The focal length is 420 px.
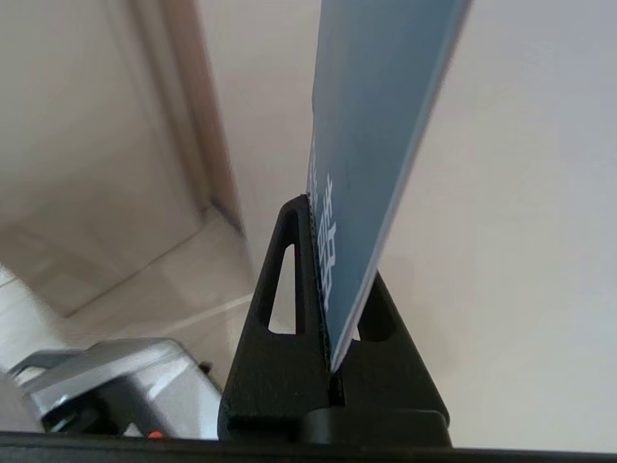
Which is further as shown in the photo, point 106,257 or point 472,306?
point 106,257

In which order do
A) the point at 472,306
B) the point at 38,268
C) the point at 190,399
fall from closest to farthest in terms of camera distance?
the point at 472,306 < the point at 190,399 < the point at 38,268

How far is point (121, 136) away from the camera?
80.4cm

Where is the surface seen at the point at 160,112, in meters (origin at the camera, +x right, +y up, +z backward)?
(-0.309, 0.246, -0.840)

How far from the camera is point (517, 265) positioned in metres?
0.324

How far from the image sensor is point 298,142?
1.459ft

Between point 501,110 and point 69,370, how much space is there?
76.9cm

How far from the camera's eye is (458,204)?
1.076 feet

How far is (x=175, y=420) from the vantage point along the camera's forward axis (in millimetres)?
653

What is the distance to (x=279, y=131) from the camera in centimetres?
46.1

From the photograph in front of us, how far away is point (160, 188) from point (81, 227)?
0.195m

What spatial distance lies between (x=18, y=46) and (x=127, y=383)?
0.565m

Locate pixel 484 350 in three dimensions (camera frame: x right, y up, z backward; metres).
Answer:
(0.178, -0.122, -0.438)

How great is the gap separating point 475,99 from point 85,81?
2.235 feet

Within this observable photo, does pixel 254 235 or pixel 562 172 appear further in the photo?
pixel 254 235

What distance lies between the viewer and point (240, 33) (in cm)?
40.4

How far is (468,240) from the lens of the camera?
1.134 feet

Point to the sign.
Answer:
[374, 128]
